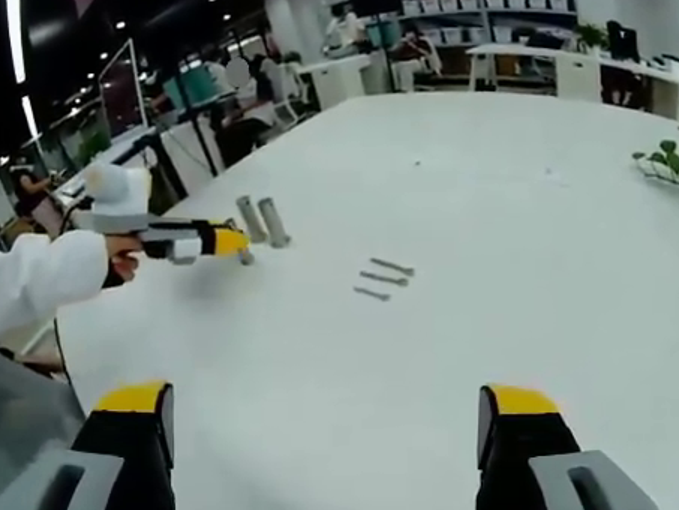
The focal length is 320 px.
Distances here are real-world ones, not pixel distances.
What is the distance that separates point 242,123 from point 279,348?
97.91 inches

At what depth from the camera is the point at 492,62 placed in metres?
3.646

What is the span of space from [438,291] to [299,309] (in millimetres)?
136

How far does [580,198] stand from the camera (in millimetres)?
337

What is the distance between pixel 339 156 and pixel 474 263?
1.326 ft

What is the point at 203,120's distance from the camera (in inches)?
78.16

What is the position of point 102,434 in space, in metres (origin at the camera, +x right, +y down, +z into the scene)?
(-0.087, 0.070, 0.081)

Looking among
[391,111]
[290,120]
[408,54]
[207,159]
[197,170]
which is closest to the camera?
[391,111]

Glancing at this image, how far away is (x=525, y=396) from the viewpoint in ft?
0.393

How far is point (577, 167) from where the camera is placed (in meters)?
0.397

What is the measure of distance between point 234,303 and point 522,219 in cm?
35.0

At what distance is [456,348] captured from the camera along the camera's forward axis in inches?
9.29

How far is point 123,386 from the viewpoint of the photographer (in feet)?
0.875

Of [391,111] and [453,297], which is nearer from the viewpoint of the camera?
[453,297]

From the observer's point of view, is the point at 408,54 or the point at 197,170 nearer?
the point at 197,170

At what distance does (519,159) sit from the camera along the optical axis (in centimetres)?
45.3

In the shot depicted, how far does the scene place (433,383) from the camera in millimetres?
218

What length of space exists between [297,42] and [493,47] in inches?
146.96

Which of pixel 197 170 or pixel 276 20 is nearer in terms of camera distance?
pixel 197 170

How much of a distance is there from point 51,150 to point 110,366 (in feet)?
17.526

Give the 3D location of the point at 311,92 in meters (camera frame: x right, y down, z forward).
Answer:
(-0.305, -1.922, 3.416)

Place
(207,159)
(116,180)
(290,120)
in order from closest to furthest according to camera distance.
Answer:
1. (116,180)
2. (207,159)
3. (290,120)

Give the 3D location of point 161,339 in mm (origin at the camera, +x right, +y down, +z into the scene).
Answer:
(-204, 100, 318)
